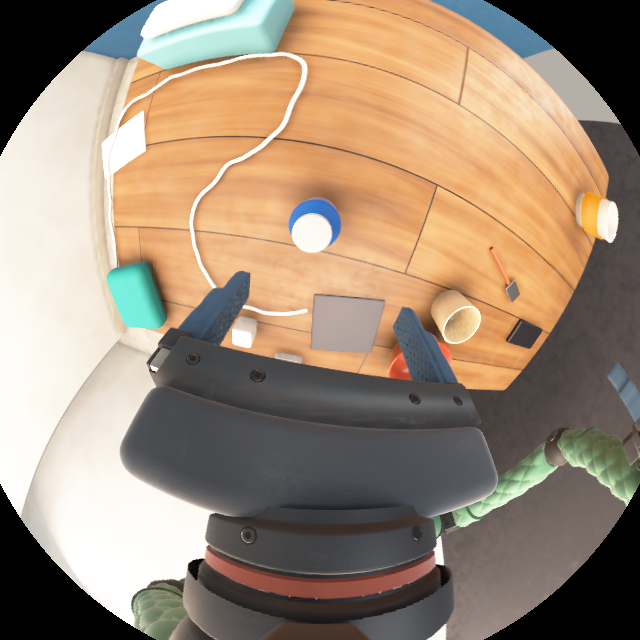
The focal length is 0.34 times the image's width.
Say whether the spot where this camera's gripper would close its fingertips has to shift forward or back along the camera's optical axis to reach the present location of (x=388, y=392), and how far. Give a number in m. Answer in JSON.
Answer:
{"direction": "back", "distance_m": 0.088}

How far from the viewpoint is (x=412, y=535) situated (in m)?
0.024

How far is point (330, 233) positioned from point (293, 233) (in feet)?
0.096

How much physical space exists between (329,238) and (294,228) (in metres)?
0.029

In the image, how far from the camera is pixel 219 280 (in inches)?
12.28

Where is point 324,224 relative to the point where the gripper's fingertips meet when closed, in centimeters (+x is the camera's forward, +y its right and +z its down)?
(0.4, -0.1, -6.0)

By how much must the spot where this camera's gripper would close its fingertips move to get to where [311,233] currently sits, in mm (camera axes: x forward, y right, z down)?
(9, -11, -54)

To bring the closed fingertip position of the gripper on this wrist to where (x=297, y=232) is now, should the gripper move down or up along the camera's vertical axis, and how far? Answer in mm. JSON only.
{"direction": "up", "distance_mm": 55}

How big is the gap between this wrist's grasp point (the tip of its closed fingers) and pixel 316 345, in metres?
0.229

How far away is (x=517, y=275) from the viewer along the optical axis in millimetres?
279

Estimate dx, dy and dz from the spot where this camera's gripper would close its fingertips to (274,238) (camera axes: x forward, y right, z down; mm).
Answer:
(123, -66, -97)

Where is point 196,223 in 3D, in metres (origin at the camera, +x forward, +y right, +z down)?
(0.259, -0.180, -0.141)

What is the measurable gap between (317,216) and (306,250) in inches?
1.16

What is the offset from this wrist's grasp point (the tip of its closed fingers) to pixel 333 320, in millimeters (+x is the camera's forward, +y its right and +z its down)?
(190, 17, 14)

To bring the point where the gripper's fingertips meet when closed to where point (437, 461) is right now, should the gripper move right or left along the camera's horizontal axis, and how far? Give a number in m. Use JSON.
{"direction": "right", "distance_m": 0.028}

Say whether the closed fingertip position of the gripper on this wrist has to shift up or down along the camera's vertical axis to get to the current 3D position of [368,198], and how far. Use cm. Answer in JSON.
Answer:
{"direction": "up", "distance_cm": 14.1}

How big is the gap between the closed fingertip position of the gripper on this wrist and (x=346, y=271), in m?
0.162

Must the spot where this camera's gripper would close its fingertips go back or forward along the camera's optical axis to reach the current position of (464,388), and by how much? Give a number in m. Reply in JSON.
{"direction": "back", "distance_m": 0.080}

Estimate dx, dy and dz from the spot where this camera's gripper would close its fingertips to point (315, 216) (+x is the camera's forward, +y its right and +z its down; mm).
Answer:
(1, -8, -66)

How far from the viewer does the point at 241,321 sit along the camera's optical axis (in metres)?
0.334
